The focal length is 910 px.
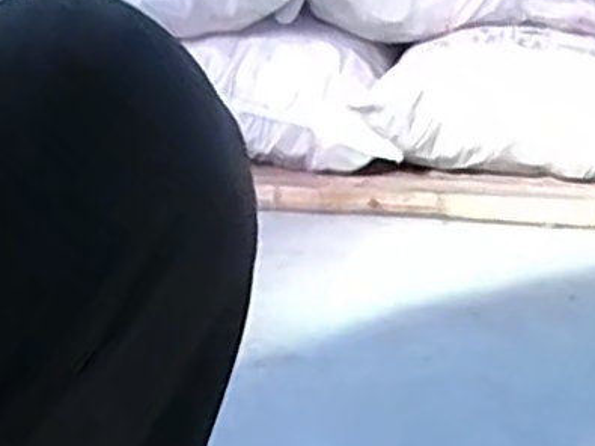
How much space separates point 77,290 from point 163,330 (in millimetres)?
40

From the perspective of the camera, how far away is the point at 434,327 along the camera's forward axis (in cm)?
132.5

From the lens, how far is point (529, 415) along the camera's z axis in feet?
3.518

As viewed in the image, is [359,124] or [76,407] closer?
[76,407]

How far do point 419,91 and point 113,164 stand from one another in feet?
5.301

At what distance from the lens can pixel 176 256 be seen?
365 mm

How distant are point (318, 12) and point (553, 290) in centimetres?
81.1

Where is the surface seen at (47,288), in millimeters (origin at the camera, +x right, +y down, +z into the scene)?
(-105, 27, 374)

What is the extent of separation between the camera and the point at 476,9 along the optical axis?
6.228 feet

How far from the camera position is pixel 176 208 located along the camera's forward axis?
0.358 meters

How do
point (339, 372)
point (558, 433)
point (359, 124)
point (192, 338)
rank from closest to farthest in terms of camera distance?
point (192, 338)
point (558, 433)
point (339, 372)
point (359, 124)

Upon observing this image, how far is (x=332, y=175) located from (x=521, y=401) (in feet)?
2.785

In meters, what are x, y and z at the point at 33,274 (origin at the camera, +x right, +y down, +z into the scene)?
(-0.110, 0.021, 0.374)

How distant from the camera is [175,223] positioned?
0.361 meters

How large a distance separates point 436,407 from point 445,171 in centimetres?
86.4

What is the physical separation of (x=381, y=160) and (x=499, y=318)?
584mm

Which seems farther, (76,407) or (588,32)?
(588,32)

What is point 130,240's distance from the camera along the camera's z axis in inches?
14.43

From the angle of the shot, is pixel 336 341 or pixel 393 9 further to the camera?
pixel 393 9

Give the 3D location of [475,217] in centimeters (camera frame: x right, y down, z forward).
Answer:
(34.5, -0.8, 184.0)

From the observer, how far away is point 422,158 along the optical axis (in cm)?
188.0

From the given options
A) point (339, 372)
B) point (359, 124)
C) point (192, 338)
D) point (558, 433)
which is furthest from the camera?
point (359, 124)

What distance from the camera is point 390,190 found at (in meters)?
1.832
